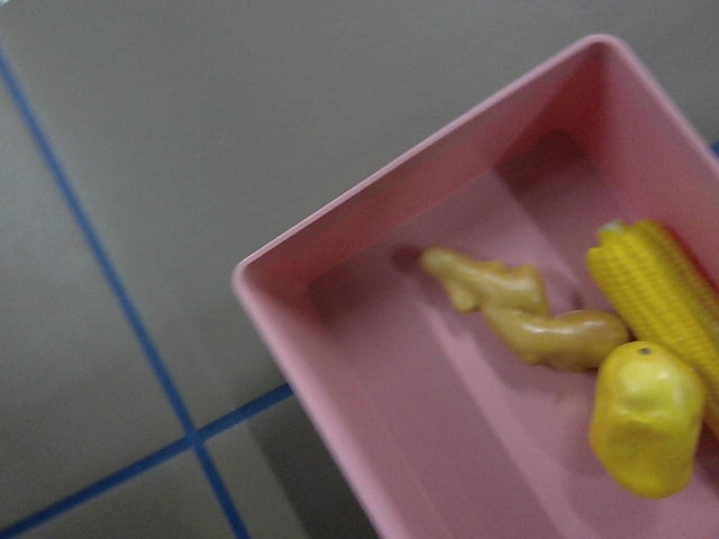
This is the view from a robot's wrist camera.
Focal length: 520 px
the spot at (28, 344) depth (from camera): 16 in.
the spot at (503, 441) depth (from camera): 14 in.
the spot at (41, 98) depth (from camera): 17 in.
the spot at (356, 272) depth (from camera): 15 in.
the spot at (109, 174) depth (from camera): 16 in.
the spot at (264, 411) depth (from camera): 15 in.
